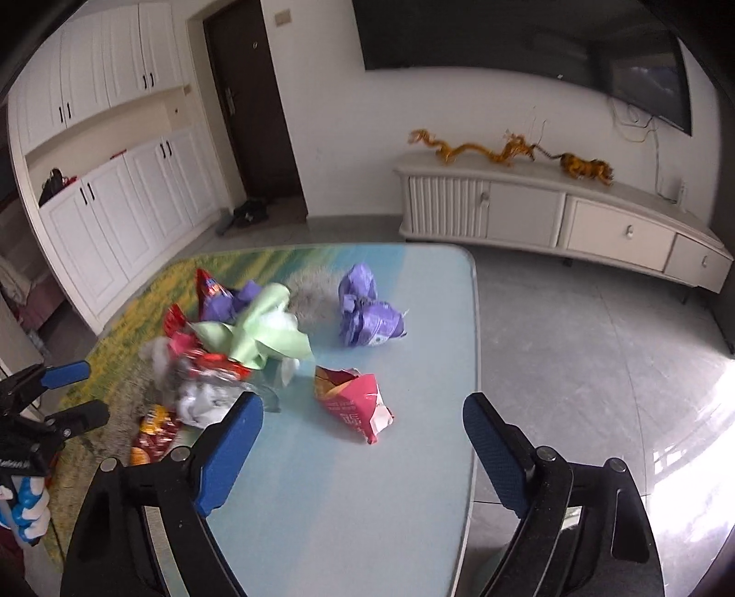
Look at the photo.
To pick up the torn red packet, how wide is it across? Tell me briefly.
Best guess: 4.0 cm.
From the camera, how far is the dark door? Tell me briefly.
Around 167.3 cm.
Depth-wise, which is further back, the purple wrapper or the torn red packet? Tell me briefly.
The purple wrapper is further away.
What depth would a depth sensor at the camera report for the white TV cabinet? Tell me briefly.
80.6 cm or so.
